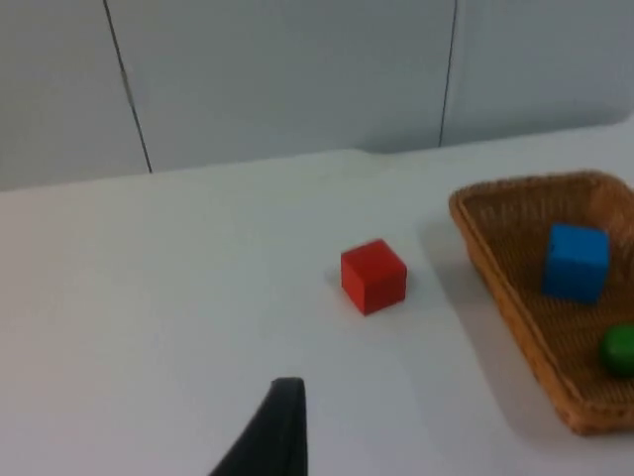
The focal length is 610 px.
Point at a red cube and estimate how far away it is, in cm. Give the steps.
Position in the image: (373, 277)
Edge pixels: (362, 245), (386, 307)
Span in pixels = sqrt((386 - 362)**2 + (307 - 245)**2) = 66 px
True span ~ 6.5 cm
Depth = focal length * true span / span in pixels = 610 * 6.5 / 66 = 60.1 cm
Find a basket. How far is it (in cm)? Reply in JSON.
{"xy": [515, 318], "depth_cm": 51.8}
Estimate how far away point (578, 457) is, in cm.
46.9
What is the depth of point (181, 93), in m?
0.735
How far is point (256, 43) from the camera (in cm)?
71.1
